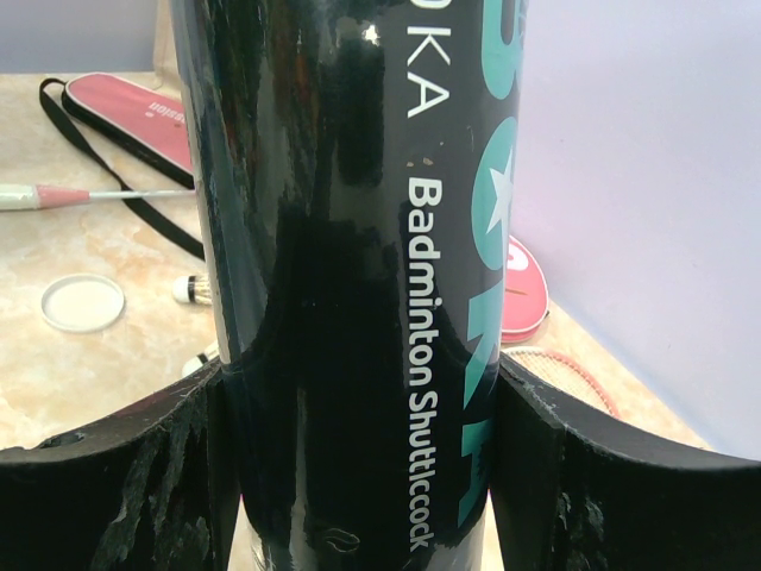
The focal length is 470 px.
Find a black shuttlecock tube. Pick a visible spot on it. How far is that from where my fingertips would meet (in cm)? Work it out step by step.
Where the fingertips would meet: at (368, 352), depth ≈ 14.9 cm
Black shuttlecock tube: at (352, 125), depth ≈ 7.1 cm
Forward = object depth − fingertip depth = 7.1 − 14.9 = -7.8 cm
Right of the fingertips ≈ -0.1 cm
Down from the fingertips ≈ -4.5 cm
Straight-line distance = √(forward² + right² + down²) = √((-7.8)² + (-0.1)² + (-4.5)²) = 9.0 cm
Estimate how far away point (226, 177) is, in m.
0.079
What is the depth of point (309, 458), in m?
0.092
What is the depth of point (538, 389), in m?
0.102
